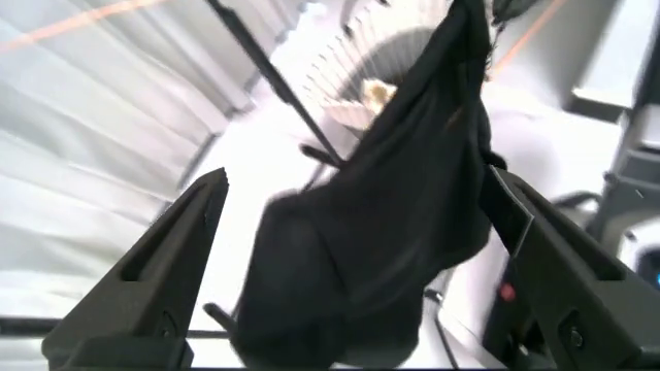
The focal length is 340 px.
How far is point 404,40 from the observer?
1.06 m

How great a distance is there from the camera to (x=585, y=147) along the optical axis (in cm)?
104.3

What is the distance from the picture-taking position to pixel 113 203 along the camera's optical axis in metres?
1.37

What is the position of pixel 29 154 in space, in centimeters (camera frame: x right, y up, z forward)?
(-96.2, 10.6, 107.9)

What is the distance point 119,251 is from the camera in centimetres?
144.2

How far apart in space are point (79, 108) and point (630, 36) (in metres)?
1.79

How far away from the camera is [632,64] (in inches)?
38.86

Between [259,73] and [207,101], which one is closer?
[207,101]

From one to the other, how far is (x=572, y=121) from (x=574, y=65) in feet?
0.75

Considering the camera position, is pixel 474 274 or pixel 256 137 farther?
pixel 256 137

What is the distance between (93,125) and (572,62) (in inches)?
68.22

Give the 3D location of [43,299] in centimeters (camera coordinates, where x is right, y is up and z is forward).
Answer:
(-106.4, -42.5, 125.4)

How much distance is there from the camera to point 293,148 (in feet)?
4.73

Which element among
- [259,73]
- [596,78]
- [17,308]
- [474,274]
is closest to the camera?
[474,274]

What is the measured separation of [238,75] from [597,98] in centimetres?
138.6

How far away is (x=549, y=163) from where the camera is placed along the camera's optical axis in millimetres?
1061

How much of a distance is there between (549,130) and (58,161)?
1.67 metres

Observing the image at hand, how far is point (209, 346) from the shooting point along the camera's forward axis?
3.950ft

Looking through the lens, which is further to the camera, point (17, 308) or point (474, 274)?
point (17, 308)

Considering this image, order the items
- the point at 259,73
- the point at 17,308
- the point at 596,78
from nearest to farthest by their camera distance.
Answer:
the point at 596,78
the point at 17,308
the point at 259,73

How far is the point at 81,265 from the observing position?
1.29 metres

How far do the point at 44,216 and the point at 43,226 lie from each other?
0.04 m

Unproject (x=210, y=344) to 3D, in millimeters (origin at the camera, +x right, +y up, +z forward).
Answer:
(-417, -571, 1204)
